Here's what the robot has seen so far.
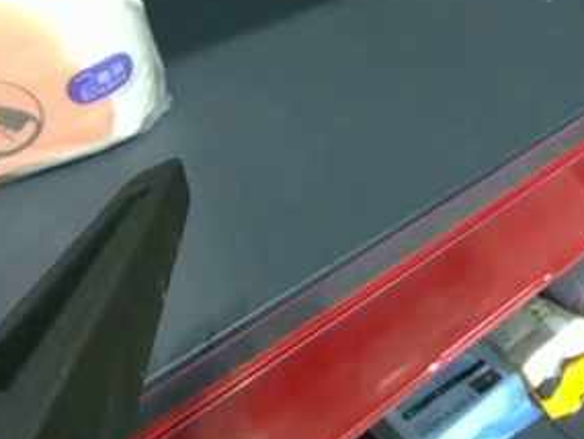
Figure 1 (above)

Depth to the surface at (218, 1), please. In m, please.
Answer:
0.341 metres
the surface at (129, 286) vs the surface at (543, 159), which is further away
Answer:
the surface at (543, 159)
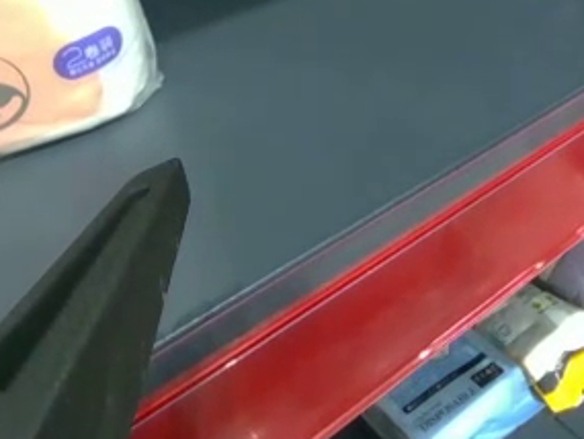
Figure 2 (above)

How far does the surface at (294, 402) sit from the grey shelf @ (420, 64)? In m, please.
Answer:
0.139 metres
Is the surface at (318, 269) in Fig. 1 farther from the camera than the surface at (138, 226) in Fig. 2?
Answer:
yes
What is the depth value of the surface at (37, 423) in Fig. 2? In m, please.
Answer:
0.079 metres
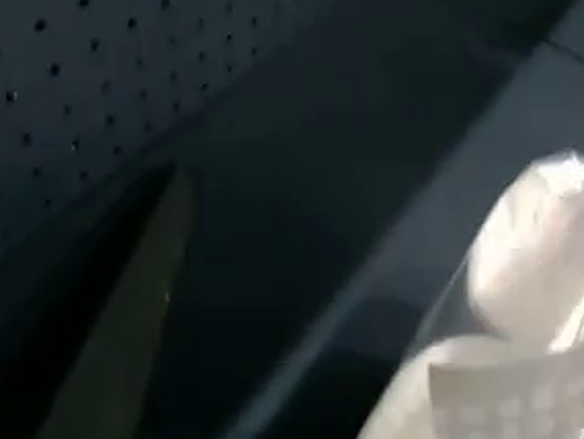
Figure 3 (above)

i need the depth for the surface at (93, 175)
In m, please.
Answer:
0.398 metres
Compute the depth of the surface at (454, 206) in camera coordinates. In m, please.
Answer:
0.402 metres
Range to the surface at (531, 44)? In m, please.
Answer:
0.514 metres
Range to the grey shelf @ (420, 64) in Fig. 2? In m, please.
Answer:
0.255 metres
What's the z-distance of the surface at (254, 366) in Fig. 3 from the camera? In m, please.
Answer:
0.336 metres
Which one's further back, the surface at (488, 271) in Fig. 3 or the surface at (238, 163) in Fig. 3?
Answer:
the surface at (238, 163) in Fig. 3
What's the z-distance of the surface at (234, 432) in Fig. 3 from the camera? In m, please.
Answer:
0.315 metres
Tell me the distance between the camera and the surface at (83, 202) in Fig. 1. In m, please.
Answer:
0.237 metres
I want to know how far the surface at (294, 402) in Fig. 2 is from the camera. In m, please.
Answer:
0.187 metres
